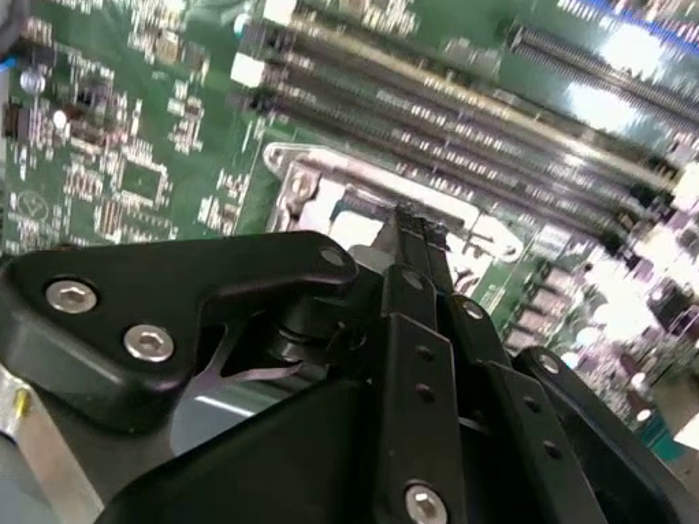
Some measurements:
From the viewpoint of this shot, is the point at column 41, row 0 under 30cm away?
yes

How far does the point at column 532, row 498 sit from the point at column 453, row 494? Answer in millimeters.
Looks like 14mm.

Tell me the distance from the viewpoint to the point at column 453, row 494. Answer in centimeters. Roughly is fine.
Somewhere near 6cm.

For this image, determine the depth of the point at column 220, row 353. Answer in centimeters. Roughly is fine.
It's 10cm away.

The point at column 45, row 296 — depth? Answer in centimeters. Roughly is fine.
Looks like 7cm.

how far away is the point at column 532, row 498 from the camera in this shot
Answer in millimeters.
Somewhere near 71mm.

